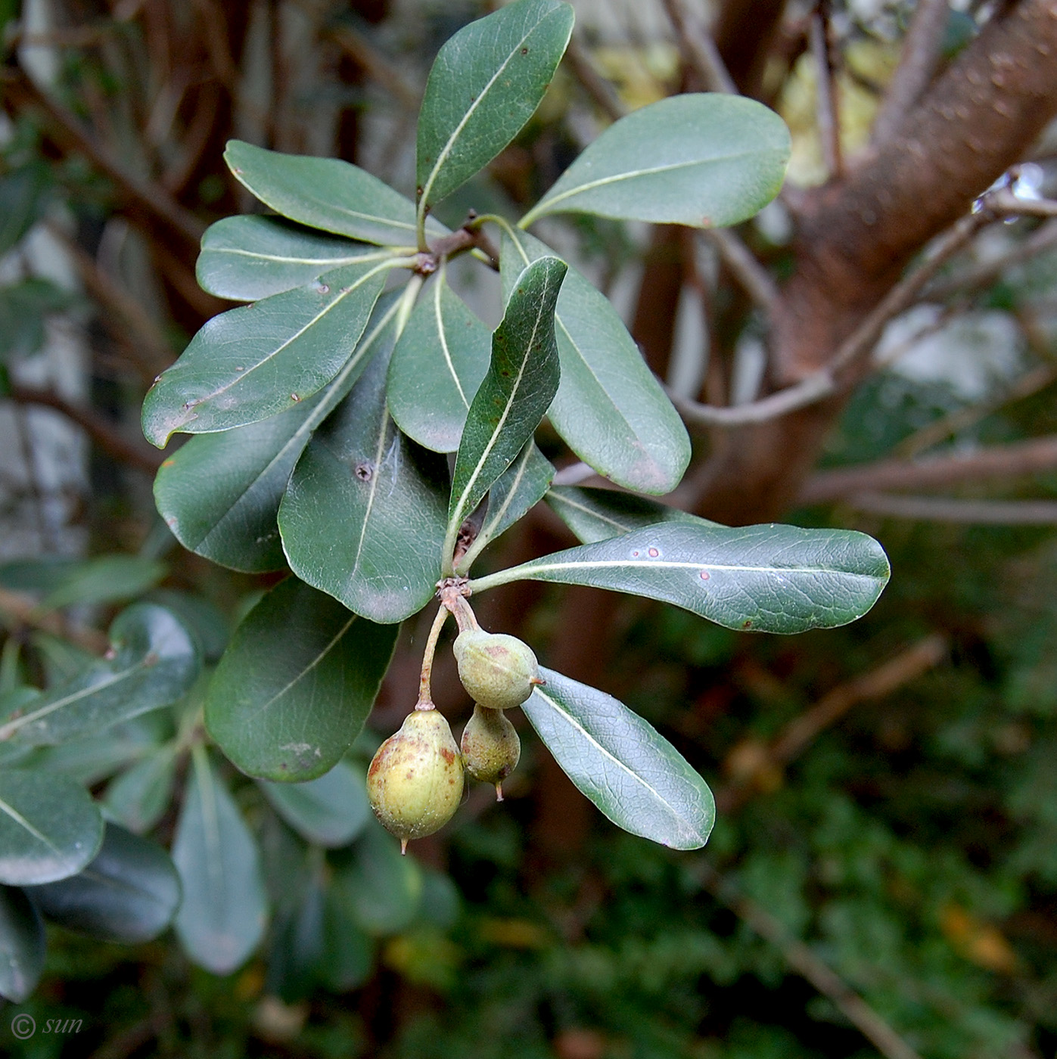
the yellow-green fruit capsule seen at [416, 777] broader than 3 cm
no
Is the yellow-green fruit capsule seen at [416, 777] the larger one, or is the green leaf seen at [728, 573]?
The bigger one is the green leaf.
Tell me the distance from the camera to the yellow-green fruit capsule seen at [416, 777]. Roughly is fine.
Somewhere near 18 cm.
is the green leaf seen at [728, 573] thinner than 3.4 cm across
yes
